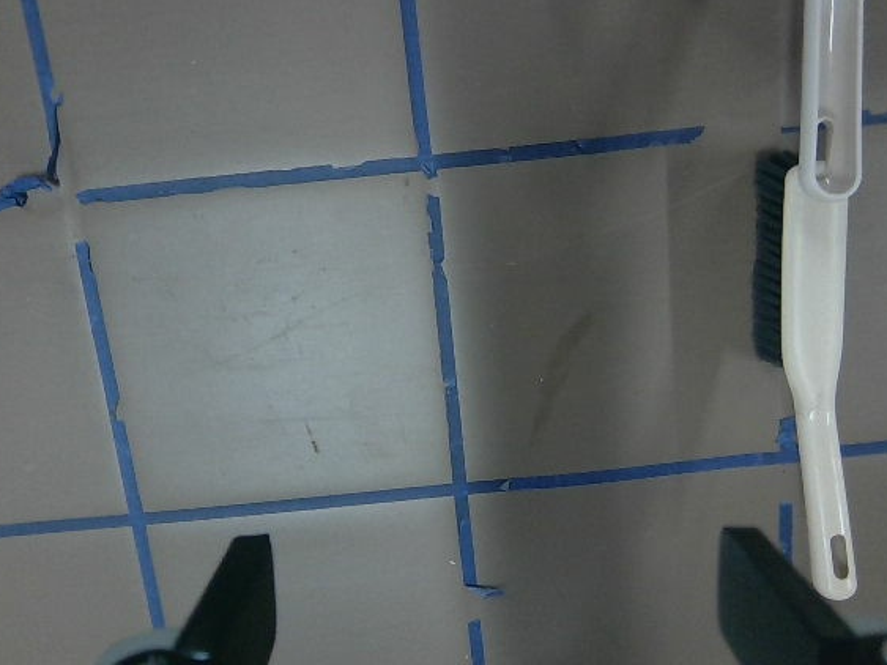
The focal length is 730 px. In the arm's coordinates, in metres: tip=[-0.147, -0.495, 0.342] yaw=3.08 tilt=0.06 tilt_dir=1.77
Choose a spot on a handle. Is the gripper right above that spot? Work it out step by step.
Handle: at (834, 7)
Spot straight below the gripper: (448, 287)
Error right in the picture ≈ 0.215 m
Error up in the picture ≈ 0.166 m
Picture right, in the arm's axes = (cos(yaw), sin(yaw)) = (cos(3.08), sin(3.08)) = (-0.998, 0.062)
Picture up, in the arm's axes = (-sin(yaw), cos(yaw)) = (-0.062, -0.998)
Move = error right * picture right + error up * picture up = 0.215 * (-0.998, 0.062) + 0.166 * (-0.062, -0.998) = (-0.225, -0.152) m
Goal = tip + move = (-0.147, -0.495) + (-0.225, -0.152) = (-0.372, -0.647) m
Length of the move = sqrt((-0.225)^2 + (-0.152)^2) = 0.272 m
Lined up (within 0.02 m)? 0.272 >= 0.02, so no
